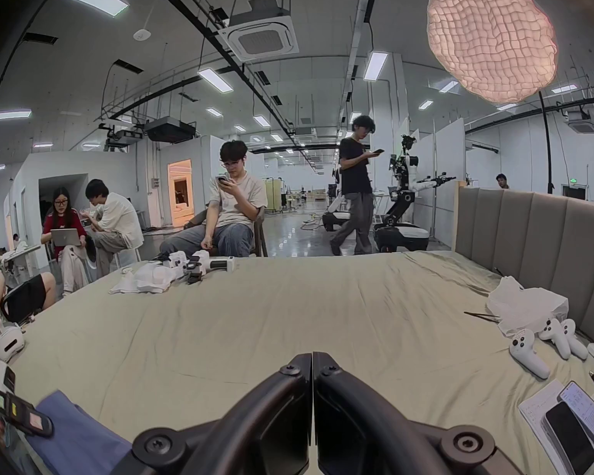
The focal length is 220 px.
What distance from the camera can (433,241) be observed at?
3032mm

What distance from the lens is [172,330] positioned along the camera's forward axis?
49.1cm

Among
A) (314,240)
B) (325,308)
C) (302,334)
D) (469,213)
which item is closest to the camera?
(302,334)

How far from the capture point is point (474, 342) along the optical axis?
1.116 ft

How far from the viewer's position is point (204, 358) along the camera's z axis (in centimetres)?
39.2

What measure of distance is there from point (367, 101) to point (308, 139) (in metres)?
2.687

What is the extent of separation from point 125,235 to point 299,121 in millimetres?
7642

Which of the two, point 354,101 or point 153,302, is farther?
point 354,101

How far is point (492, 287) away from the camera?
0.534 meters

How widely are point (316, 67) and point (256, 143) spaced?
3600mm

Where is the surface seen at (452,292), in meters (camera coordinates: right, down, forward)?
(0.499, 0.168, 0.571)

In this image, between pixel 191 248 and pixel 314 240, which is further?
pixel 314 240

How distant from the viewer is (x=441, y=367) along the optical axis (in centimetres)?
30.0

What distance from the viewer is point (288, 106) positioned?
736.3 cm

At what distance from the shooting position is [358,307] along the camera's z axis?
1.851ft

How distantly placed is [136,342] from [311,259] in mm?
794

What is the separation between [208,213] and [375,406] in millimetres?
1710

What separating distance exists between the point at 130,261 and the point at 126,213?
0.868 m

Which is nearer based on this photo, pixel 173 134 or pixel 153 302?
pixel 153 302

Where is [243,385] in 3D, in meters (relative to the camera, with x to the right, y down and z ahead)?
(-0.101, 0.258, 0.321)

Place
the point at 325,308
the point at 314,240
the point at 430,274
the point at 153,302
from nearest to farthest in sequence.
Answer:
the point at 325,308
the point at 153,302
the point at 430,274
the point at 314,240

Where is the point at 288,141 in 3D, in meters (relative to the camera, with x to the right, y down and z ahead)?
(-0.366, -3.680, 7.966)

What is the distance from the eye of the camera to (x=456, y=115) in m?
5.830
